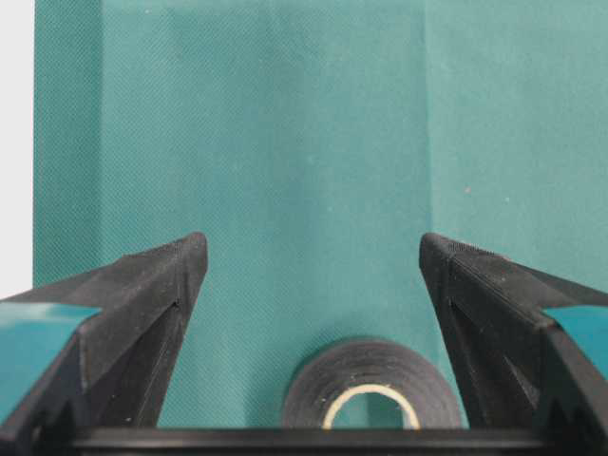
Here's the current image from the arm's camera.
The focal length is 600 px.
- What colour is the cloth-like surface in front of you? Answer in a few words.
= Teal green
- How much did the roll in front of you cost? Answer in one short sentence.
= I can't tell its price from the photo.
- The point at [66, 62] is it farther from camera than the point at [481, 268]? True or false?
= true
- Depth of the black roll near [371, 385] from the viewer, in inches? Leave out the unit.
= 9.1
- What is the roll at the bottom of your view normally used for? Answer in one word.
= Taping
